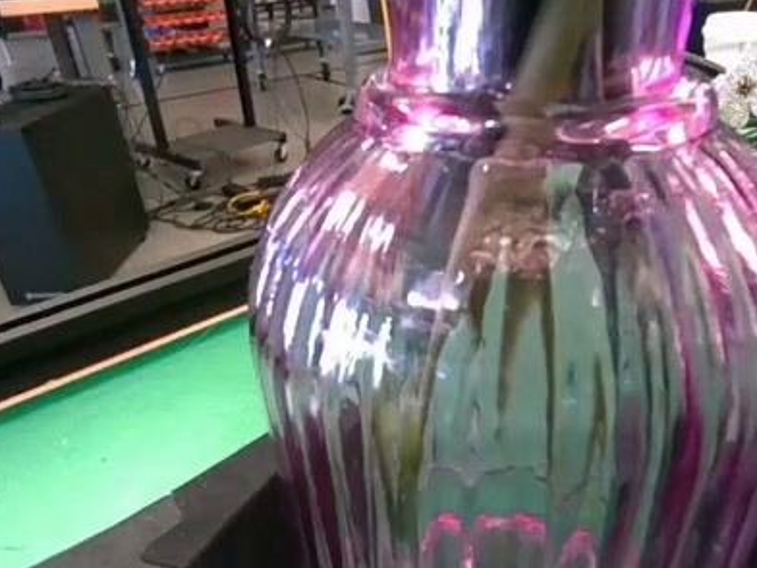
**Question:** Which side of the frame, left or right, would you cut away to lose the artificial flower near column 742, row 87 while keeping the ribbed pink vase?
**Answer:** right

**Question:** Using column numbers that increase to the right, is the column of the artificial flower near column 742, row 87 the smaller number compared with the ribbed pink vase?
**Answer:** no

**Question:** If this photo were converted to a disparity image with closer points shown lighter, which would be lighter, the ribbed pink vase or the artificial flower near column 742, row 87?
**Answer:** the ribbed pink vase

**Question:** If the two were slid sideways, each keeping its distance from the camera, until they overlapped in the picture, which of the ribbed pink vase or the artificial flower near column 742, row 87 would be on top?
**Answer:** the ribbed pink vase

